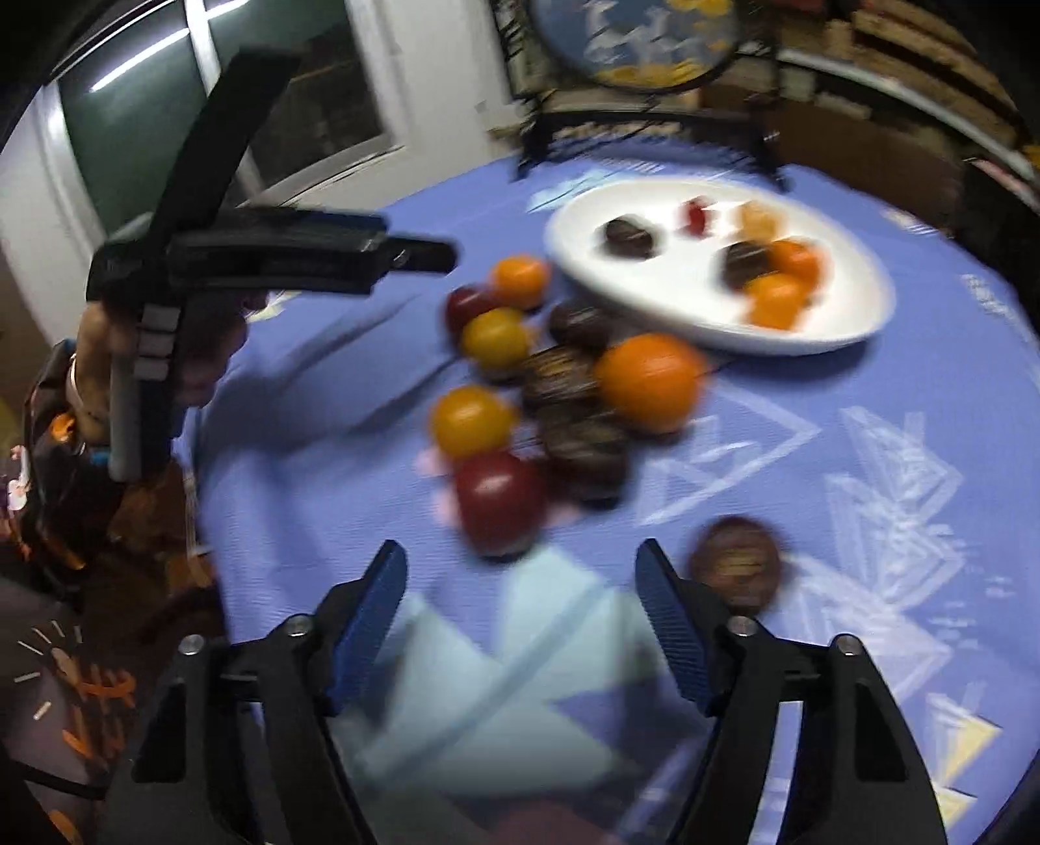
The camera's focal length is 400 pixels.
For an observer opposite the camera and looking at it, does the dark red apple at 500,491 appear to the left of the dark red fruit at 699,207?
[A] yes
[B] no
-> [B]
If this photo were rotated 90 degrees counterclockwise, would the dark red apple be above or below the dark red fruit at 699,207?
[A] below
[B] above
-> [A]
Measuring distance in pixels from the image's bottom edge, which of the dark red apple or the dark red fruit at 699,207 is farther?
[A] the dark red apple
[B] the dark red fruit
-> [B]
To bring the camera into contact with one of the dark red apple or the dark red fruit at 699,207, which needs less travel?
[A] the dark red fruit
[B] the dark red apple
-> [B]
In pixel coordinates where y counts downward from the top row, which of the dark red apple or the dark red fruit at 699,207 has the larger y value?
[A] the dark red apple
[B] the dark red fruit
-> [A]
